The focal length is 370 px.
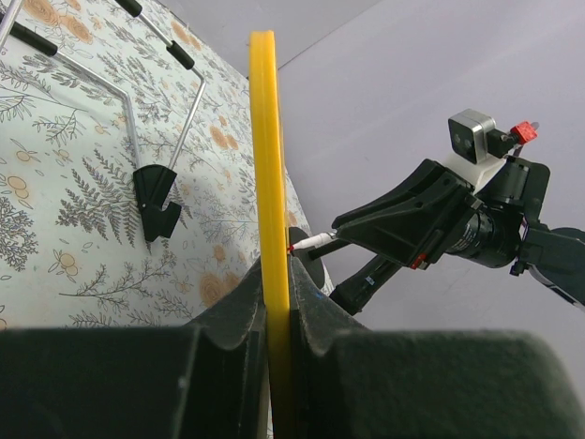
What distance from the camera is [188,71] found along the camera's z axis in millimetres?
555

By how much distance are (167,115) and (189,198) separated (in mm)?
115

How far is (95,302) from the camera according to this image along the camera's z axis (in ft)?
0.82

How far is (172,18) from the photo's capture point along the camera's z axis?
1.936ft

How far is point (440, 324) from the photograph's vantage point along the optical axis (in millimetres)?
667

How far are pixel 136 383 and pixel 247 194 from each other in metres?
0.52

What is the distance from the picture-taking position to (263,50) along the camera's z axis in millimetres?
88

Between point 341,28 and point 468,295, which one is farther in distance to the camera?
point 341,28

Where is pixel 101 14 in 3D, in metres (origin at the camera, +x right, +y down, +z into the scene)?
(-0.220, -0.236, 0.414)

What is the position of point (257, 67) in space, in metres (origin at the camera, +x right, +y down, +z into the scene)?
(-0.008, -0.036, 0.086)

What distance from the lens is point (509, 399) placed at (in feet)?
0.10

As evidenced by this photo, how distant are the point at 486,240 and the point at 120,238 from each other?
13.89 inches

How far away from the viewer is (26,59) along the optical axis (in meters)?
0.29

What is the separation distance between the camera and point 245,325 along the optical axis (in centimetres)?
8.1

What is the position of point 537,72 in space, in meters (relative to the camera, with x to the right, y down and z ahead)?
(0.422, -0.253, 0.638)

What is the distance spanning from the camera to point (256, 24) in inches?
28.93

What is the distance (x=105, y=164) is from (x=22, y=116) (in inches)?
2.73

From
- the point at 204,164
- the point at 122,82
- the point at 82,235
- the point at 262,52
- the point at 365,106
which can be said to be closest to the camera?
the point at 262,52

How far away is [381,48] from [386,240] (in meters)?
0.56

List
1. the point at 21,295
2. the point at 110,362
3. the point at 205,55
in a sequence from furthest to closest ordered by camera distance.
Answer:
the point at 205,55, the point at 21,295, the point at 110,362

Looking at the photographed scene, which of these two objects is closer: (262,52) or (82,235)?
(262,52)

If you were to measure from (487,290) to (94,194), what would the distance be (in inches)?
24.55

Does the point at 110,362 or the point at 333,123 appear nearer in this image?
the point at 110,362
